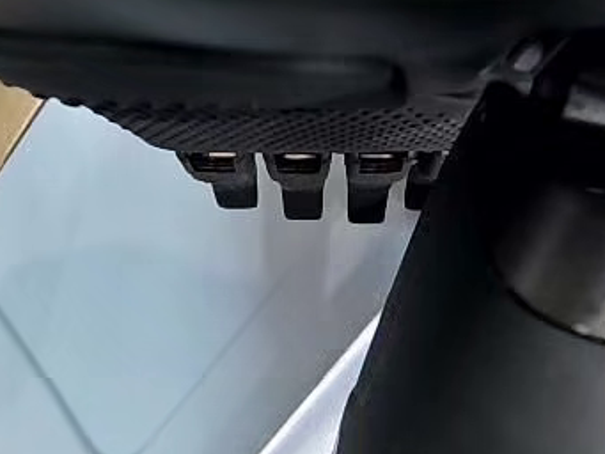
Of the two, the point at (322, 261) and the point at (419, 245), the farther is the point at (322, 261).
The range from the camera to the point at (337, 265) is 0.17 metres.
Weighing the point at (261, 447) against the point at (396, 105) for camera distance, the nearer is the point at (396, 105).
